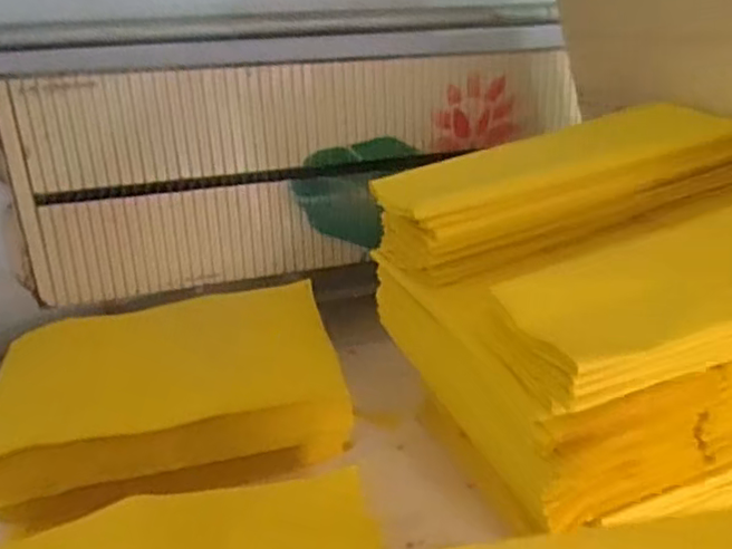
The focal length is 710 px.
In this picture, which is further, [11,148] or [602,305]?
[11,148]

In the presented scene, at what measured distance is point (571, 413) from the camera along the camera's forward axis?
438 mm

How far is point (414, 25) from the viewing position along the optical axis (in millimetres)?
1038

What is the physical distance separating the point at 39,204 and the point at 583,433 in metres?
0.755

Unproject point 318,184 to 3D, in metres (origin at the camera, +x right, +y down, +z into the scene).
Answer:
(-0.068, -0.130, 1.033)

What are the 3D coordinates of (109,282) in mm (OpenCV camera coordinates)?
(-353, 12, 1001)

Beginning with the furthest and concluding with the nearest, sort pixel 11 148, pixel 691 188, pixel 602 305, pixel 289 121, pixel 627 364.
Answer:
1. pixel 289 121
2. pixel 11 148
3. pixel 691 188
4. pixel 602 305
5. pixel 627 364

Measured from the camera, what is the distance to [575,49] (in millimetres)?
963

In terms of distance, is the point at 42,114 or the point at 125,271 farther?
the point at 125,271

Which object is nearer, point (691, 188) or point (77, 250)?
point (691, 188)

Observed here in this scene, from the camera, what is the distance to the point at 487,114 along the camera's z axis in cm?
107.0

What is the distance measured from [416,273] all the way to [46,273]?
1.786 ft

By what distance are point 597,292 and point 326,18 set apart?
2.125 ft

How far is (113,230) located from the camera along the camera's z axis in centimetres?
98.1

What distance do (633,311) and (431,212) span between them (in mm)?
204

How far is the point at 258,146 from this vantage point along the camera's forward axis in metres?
1.000

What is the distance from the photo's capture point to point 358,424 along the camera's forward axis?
909 mm

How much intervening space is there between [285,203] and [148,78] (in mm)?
242

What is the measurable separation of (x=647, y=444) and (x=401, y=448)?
411 millimetres

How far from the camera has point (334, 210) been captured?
105.3 cm

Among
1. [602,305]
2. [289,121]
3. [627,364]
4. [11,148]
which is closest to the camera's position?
[627,364]

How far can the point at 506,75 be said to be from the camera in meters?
1.059

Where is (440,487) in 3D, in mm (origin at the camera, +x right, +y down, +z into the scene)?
(82, 235, 778)
